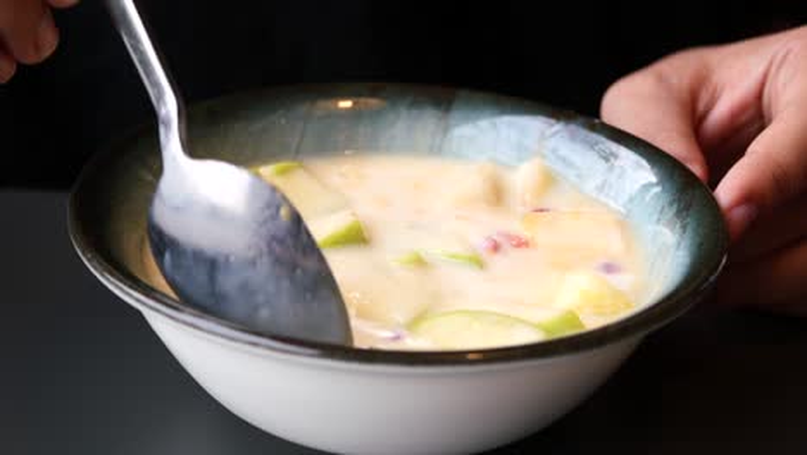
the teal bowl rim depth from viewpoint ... 0.390m
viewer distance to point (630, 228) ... 0.521m
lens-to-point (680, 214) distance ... 0.492m
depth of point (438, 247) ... 0.505m
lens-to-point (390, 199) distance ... 0.541m
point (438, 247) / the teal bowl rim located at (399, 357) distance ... 0.118m
